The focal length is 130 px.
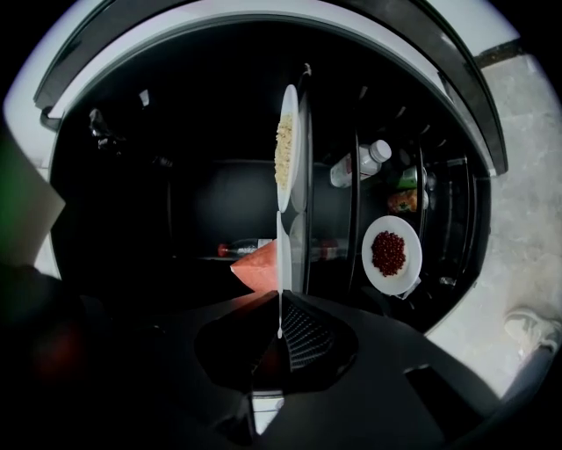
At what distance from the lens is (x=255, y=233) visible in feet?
1.192

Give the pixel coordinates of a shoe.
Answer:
(528, 330)

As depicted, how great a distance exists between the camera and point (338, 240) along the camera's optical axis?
38.2 cm

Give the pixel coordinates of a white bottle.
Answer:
[359, 165]

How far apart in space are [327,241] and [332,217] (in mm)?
72

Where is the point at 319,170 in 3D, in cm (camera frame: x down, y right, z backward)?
(-16.1, 10.6, -35.9)

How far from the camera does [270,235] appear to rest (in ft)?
1.199

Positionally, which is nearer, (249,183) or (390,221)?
(390,221)

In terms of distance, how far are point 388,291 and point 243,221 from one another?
1.238 ft

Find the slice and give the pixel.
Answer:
[256,264]

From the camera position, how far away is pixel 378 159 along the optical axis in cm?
20.8

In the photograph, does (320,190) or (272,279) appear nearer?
(272,279)

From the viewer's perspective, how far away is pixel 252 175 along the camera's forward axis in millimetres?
347

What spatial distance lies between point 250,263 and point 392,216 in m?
0.262

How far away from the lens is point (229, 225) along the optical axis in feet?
1.173

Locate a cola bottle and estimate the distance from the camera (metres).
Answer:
(241, 249), 0.332 metres

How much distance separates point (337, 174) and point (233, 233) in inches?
12.94

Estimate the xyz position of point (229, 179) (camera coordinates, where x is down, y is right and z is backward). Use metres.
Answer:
(-0.128, -0.146, -0.343)

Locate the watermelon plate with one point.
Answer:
(281, 264)

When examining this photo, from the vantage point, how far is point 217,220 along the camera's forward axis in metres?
0.354

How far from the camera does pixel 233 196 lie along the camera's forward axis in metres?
0.350

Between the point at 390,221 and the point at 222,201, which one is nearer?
the point at 390,221
